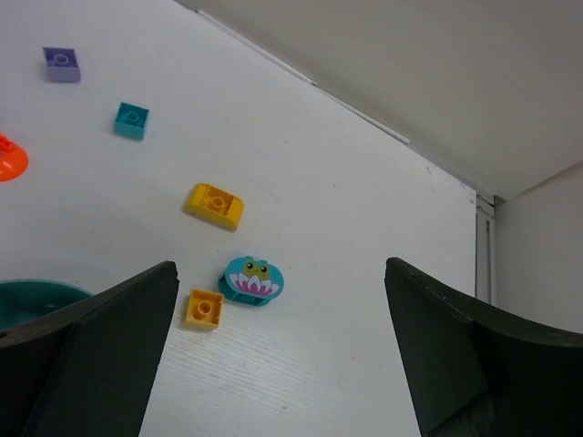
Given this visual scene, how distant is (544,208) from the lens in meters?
0.61

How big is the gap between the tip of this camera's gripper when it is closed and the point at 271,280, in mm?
229

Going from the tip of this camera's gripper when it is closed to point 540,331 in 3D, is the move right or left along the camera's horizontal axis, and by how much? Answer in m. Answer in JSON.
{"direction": "right", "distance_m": 0.055}

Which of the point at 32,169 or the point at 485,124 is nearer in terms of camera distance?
the point at 32,169

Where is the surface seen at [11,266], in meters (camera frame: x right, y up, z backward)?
(-0.247, -0.040, -0.312)

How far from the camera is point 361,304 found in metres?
0.44

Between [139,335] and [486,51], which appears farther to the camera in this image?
[486,51]

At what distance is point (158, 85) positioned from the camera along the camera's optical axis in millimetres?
468

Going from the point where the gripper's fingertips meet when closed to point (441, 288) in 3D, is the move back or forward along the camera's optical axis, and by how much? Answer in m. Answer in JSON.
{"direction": "back", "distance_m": 0.043}

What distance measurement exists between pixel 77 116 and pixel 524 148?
669 millimetres

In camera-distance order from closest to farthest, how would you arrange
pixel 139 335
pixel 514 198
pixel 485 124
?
pixel 139 335
pixel 485 124
pixel 514 198

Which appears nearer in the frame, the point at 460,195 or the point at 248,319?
the point at 248,319

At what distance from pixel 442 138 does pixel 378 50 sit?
20.0 cm

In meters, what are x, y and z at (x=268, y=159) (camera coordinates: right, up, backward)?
(-0.034, 0.083, -0.488)

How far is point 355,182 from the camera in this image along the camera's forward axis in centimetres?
53.9

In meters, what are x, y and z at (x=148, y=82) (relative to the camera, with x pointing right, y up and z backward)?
(-0.187, 0.180, -0.463)

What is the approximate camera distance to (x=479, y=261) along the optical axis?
58.8 cm

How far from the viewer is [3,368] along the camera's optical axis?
2.37 inches

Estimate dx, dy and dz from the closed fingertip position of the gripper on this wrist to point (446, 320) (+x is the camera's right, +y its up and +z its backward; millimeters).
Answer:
(43, -6, 60)

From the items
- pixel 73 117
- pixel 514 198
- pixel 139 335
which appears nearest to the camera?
pixel 139 335

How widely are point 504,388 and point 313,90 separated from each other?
58.4 centimetres

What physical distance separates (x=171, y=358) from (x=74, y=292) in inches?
4.81

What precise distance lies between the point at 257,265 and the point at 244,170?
0.14 metres

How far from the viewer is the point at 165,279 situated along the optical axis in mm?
134

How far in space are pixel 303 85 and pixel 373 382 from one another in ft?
1.49

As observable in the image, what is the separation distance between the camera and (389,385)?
0.41m

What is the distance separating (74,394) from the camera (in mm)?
79
